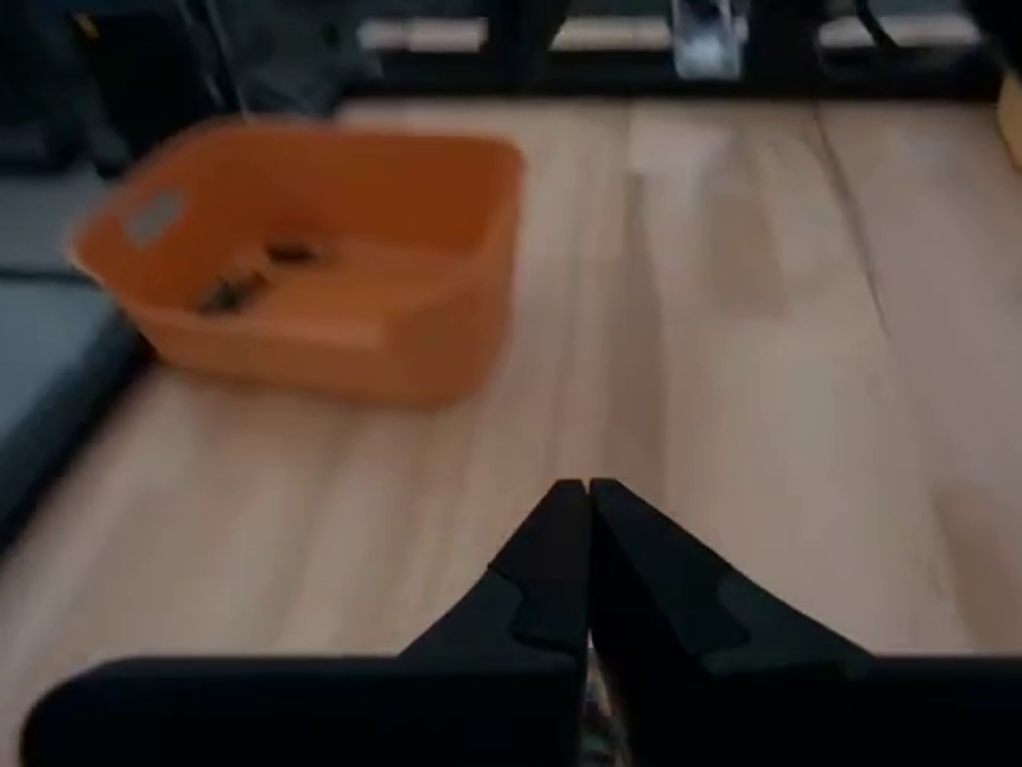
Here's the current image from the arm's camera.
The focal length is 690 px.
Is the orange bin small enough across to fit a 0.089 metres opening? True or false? false
